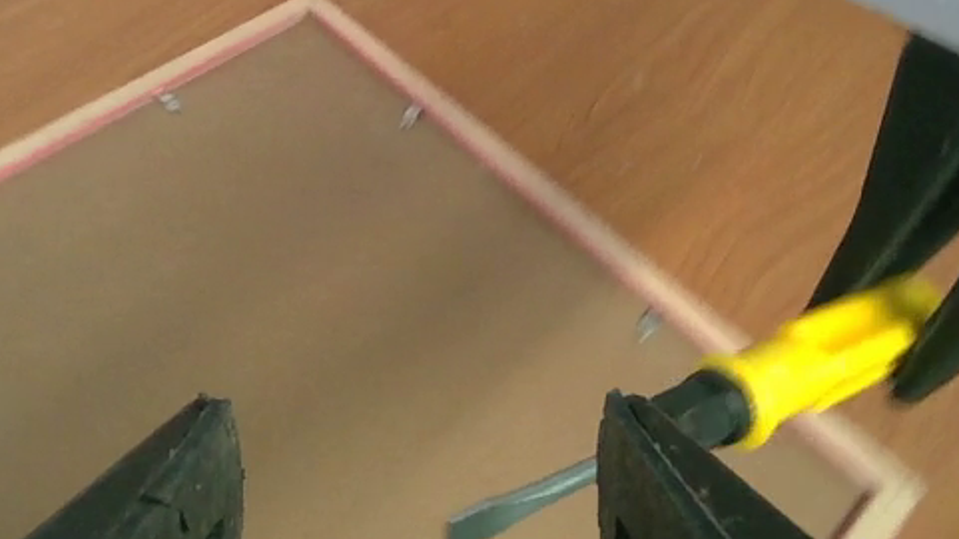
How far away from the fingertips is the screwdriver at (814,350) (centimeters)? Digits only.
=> 10.9
